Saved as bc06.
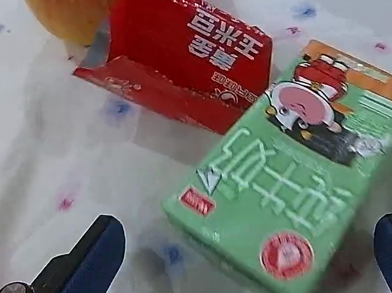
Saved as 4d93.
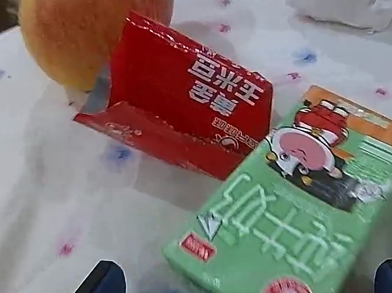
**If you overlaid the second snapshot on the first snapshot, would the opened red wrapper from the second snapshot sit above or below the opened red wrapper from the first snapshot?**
below

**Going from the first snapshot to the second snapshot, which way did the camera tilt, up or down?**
up

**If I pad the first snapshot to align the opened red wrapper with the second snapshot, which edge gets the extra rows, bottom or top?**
top

